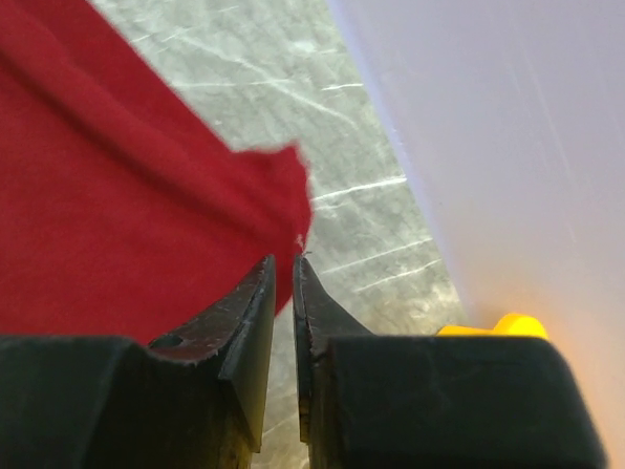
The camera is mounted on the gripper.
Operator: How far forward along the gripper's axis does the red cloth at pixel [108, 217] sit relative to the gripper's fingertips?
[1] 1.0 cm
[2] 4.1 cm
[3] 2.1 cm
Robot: [2] 4.1 cm
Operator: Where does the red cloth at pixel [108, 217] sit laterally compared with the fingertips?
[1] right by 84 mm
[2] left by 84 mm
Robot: [2] left by 84 mm
